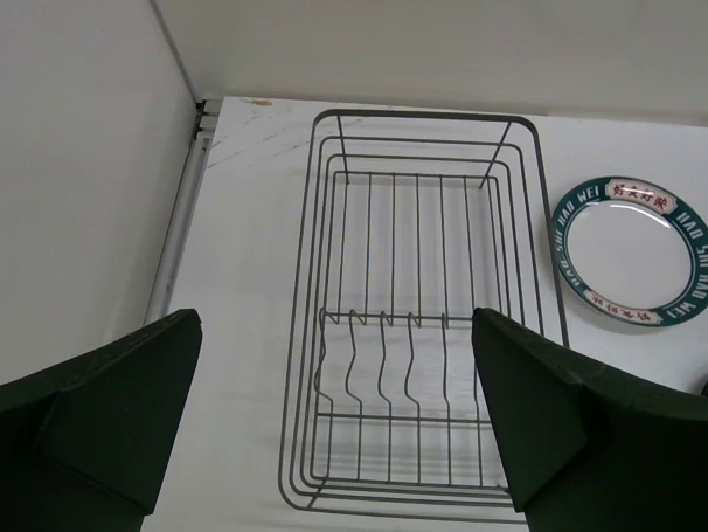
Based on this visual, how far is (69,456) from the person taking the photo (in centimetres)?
8.2

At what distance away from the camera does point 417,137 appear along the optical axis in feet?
2.092

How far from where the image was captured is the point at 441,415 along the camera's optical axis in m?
0.486

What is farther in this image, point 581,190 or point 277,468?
point 581,190

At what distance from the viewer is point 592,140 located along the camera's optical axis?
0.635 metres

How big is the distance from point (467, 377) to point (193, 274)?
1.129 ft

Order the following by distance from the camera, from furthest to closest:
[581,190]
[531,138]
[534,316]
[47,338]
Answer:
[531,138], [581,190], [534,316], [47,338]

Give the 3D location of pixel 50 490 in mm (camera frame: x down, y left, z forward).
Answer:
(39, 52, 77)

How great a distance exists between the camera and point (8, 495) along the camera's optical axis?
6.8 cm

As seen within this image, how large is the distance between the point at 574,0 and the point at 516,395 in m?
0.540

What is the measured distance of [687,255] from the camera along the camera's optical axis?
1.845ft

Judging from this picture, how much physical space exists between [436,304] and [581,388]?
461 mm

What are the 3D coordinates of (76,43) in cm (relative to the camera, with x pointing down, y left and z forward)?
(-20.1, 25.1, 40.9)

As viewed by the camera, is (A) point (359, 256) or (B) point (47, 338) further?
(A) point (359, 256)

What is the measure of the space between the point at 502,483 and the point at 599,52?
20.11 inches

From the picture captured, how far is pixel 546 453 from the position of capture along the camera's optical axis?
0.310 ft

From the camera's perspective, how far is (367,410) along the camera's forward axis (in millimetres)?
488

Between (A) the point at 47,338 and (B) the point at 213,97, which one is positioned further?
(B) the point at 213,97

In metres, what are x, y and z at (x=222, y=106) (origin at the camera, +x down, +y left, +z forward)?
(-0.232, 0.192, 0.664)

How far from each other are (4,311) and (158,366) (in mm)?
319

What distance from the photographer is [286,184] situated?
607mm

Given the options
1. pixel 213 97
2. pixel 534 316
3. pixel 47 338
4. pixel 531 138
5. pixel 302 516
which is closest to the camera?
pixel 47 338

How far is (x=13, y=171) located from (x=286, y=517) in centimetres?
39.1
